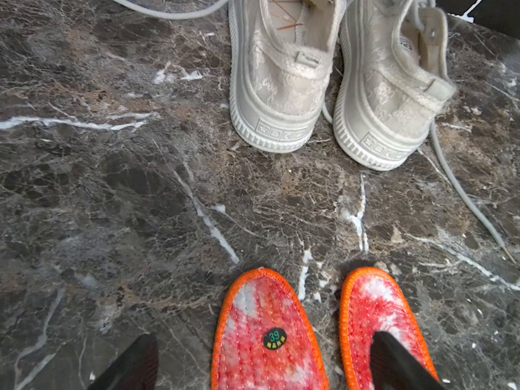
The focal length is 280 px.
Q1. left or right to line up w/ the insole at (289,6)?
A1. right

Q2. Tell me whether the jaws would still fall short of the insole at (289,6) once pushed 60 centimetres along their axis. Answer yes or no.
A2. No.

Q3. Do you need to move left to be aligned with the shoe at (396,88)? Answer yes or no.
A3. No.

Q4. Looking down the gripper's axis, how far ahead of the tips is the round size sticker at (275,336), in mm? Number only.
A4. 62

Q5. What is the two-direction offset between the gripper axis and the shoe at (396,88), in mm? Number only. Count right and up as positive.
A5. (108, 55)

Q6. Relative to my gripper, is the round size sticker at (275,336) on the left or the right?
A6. right

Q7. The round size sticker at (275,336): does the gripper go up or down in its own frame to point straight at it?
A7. down

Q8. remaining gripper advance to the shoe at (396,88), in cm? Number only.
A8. 16.5

